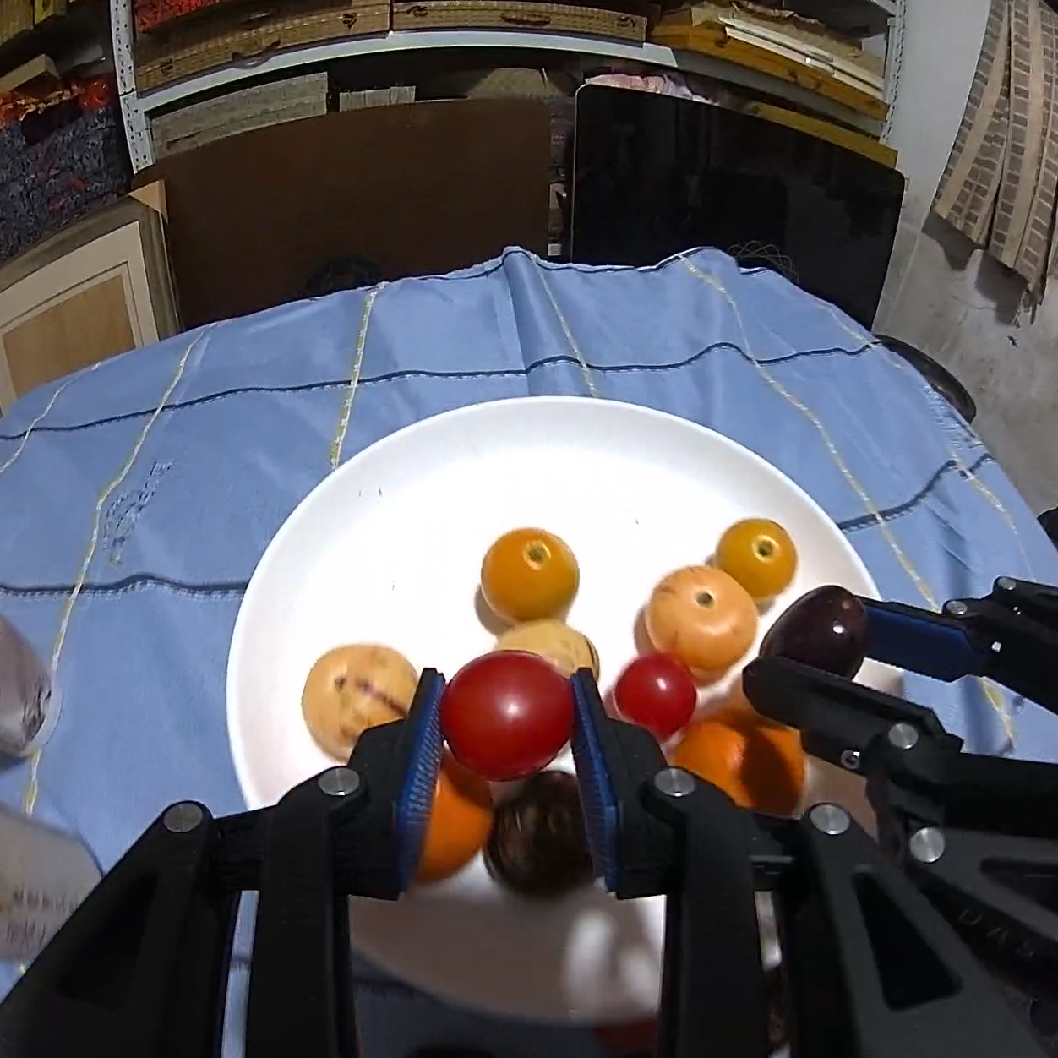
- Say someone nudges the blue cloth at (171, 455) straight toward the middle of the picture. Would it slide right or left?
- Right
- Does the left side of the frame lie nearer to the blue cloth at (171, 455) than the right side does?
- Yes
